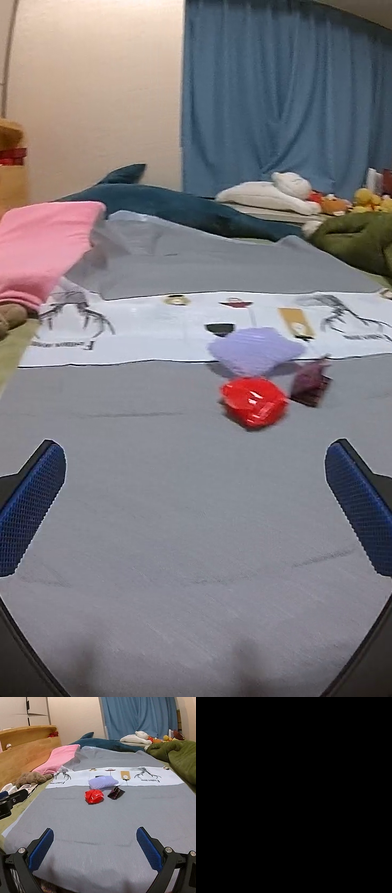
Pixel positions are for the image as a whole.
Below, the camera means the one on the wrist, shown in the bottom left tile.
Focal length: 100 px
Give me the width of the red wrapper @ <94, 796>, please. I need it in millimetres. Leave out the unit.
80
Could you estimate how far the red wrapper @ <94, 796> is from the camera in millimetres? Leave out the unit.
428
